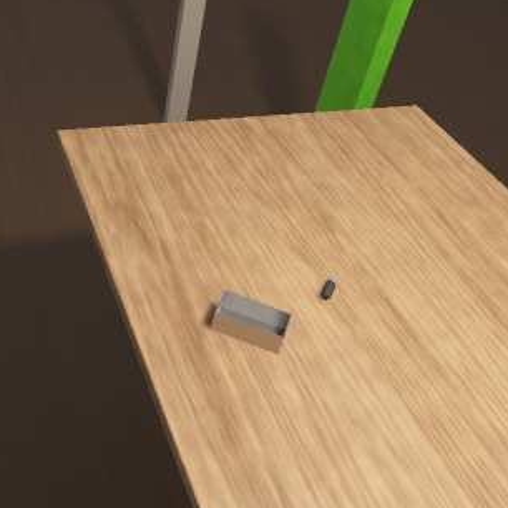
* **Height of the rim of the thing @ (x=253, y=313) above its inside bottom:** 40 millimetres
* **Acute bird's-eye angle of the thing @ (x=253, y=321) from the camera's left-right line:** 16 deg
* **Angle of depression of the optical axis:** 42 deg
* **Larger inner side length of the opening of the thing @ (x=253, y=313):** 115 millimetres
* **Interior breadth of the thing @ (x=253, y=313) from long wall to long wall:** 52 millimetres
